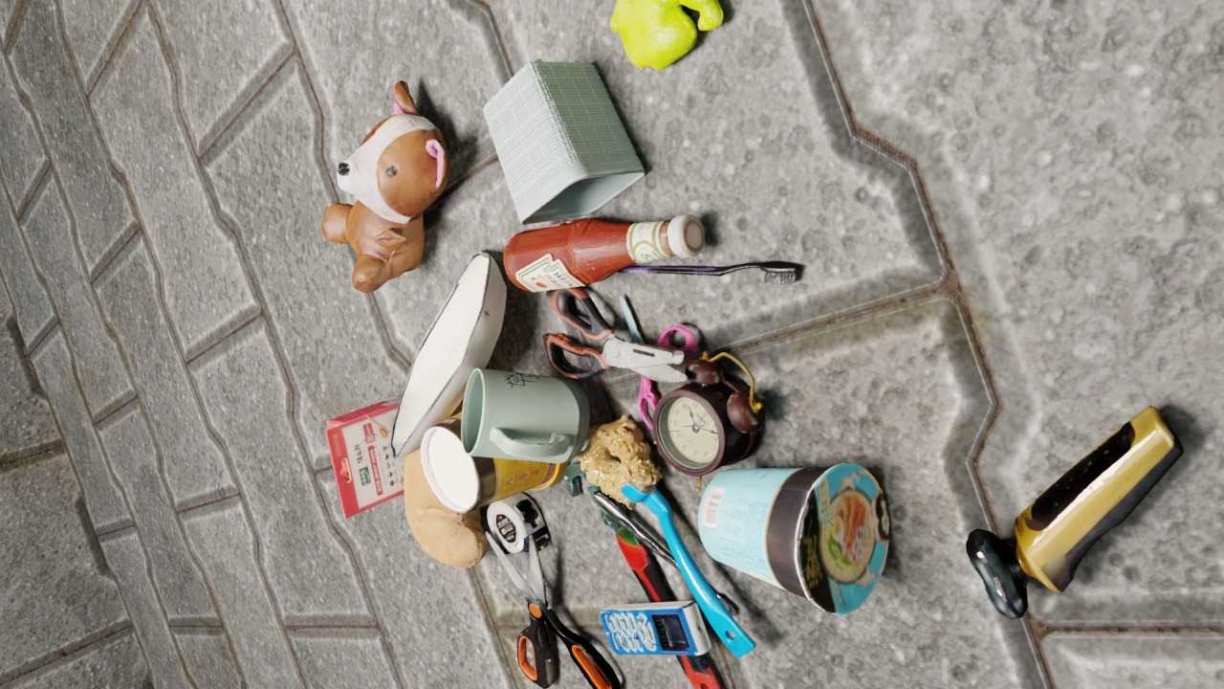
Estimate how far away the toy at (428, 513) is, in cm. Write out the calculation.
Edge pixels: (403, 467), (487, 552)
True size parallel to the image plane ≈ 13.8 cm
Size in pixels = sqrt((487 - 403)^2 + (552 - 467)^2) = 120 px
Focal length ≈ 880 px
Depth = focal length * true size / size in pixels = 880 * 13.8 / 120 = 101.2 cm
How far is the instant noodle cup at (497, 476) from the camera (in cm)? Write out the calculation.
Edge pixels: (423, 436), (549, 486)
True size parallel to the image plane ≈ 14.0 cm
Size in pixels = sqrt((549 - 423)^2 + (486 - 436)^2) = 136 px
Depth = focal length * true size / size in pixels = 880 * 14.0 / 136 = 90.6 cm
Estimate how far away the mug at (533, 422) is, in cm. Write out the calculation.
Edge pixels: (461, 415), (589, 415)
True size parallel to the image plane ≈ 12.0 cm
Size in pixels = 589 - 461 = 128 px
Depth = focal length * true size / size in pixels = 880 * 12.0 / 128 = 82.5 cm
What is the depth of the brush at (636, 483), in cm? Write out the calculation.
Edge pixels: (610, 423), (738, 657)
True size parallel to the image plane ≈ 24.5 cm
Size in pixels = sqrt((738 - 610)^2 + (657 - 423)^2) = 267 px
Depth = focal length * true size / size in pixels = 880 * 24.5 / 267 = 80.7 cm
